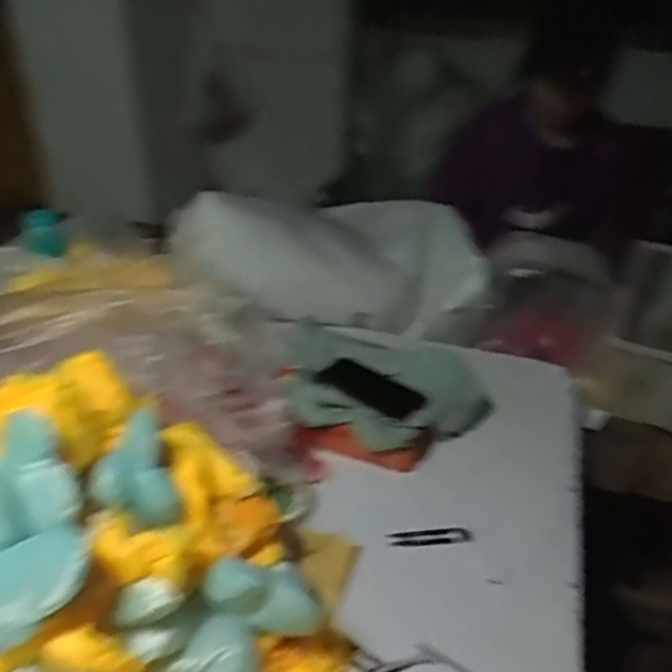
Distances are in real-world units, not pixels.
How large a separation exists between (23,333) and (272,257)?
1.621ft

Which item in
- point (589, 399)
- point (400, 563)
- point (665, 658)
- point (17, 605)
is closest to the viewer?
point (17, 605)

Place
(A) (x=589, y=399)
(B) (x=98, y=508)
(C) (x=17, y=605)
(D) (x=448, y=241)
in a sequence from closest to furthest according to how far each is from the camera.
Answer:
(C) (x=17, y=605), (B) (x=98, y=508), (A) (x=589, y=399), (D) (x=448, y=241)

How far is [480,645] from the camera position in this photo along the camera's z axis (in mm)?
747

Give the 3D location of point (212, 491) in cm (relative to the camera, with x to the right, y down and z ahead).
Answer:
(-12.6, 15.8, 68.0)

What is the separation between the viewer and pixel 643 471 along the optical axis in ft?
3.543

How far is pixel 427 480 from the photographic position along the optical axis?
0.908m

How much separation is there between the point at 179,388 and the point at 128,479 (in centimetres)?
26.6

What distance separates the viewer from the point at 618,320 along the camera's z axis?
1343 mm

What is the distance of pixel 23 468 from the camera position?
55.9cm

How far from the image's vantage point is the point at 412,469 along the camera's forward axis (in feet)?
3.062

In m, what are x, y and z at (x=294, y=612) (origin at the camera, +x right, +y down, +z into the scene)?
(-0.038, 0.249, 0.600)

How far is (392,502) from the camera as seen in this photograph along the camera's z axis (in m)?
0.866

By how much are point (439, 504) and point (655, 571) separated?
2.541 feet

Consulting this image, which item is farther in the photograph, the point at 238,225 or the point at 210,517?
the point at 238,225

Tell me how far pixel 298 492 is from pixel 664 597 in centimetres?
94.4

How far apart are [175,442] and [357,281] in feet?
1.996

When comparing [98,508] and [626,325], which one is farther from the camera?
[626,325]

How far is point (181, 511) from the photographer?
639 mm

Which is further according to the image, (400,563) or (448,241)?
(448,241)

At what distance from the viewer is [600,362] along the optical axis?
1.137 metres

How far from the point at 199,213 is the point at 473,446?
66.3 centimetres

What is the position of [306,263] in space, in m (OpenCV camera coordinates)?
(-0.056, -0.135, 1.240)
